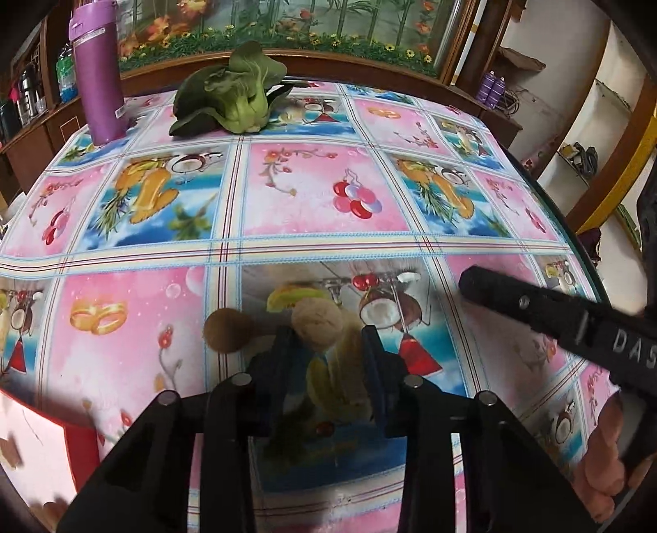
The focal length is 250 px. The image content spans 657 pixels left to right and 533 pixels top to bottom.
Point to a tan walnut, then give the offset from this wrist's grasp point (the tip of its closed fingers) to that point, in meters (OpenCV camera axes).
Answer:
(316, 324), offset (-0.004, -0.009, -0.013)

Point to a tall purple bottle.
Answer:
(99,82)

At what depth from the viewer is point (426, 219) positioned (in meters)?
0.200

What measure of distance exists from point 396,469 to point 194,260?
16.5cm

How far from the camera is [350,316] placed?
0.139 m

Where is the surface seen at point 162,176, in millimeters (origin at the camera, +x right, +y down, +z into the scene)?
(-146, -84, 179)

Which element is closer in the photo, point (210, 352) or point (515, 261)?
point (210, 352)

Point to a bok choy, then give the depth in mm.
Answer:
(234, 99), 190 mm

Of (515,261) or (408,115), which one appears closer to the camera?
(515,261)

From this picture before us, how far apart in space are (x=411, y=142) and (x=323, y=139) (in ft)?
0.416

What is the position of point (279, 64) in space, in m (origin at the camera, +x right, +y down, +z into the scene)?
(-0.052, -0.230, 0.208)

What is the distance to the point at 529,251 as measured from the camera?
21.7 centimetres

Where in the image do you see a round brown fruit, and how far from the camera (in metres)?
[228, 330], 0.117 metres

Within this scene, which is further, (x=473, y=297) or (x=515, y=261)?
(x=515, y=261)

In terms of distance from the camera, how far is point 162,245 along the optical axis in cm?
14.2

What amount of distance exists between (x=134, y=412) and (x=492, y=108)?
5.337ft

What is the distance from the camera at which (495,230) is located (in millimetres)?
219

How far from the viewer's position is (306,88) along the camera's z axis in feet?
1.053

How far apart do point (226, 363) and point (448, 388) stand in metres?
0.124

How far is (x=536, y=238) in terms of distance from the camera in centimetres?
23.9

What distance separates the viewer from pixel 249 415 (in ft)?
0.221
